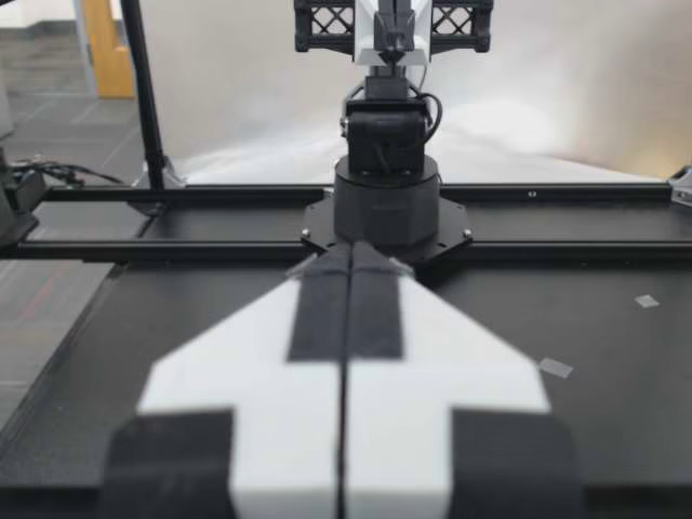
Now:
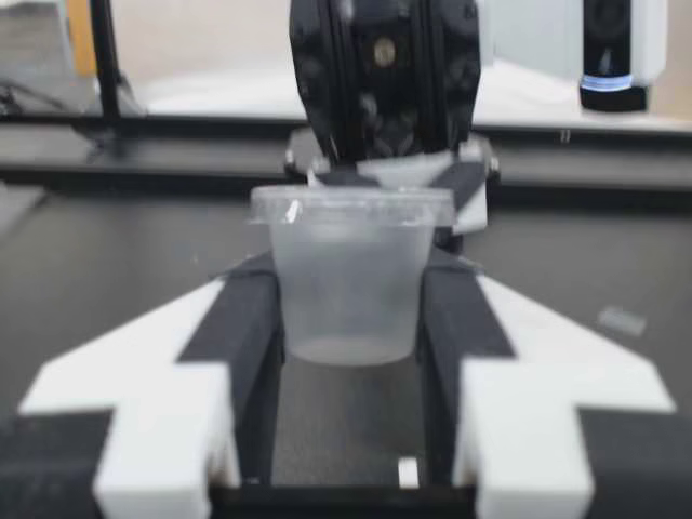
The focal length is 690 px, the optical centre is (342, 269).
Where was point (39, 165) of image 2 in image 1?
[108, 244]
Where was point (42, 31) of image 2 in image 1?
[62, 53]
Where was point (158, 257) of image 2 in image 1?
[211, 325]
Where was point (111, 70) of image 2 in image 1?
[157, 156]
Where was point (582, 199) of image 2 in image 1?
[539, 257]
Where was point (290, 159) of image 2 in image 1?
[305, 231]
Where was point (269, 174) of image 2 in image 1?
[290, 243]
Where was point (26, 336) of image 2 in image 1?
[125, 395]
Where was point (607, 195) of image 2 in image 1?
[558, 253]
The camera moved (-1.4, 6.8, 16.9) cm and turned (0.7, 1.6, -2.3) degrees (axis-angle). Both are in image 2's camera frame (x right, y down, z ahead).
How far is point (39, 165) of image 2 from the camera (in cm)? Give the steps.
Same point in image 1: (108, 244)
Lens distortion: small
Without the rotation = (108, 244) rotated by (-0.7, -1.6, 2.3) degrees = (87, 242)
Disparity in y = 242 - 165 = 77 px
Pixels from centre = 242 - 269 = -27 px
Depth = (focal length * move down - pixels from centre * move ahead) / disparity = (690 * 6.8 - (-27) * 16.9) / 77 = (4692 - (-456.3)) / 77 = 5148.3 / 77 = 66.9 cm
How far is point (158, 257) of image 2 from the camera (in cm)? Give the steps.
Same point in image 1: (211, 325)
Lens distortion: small
Without the rotation = (211, 325) rotated by (-0.7, -1.6, 2.3) degrees = (188, 328)
Disparity in y = 328 - 257 = 71 px
Pixels from centre = 328 - 269 = 59 px
Depth = (focal length * move down - pixels from centre * move ahead) / disparity = (690 * 6.8 - 59 * 16.9) / 71 = (4692 - 997.1) / 71 = 3694.9 / 71 = 52.0 cm
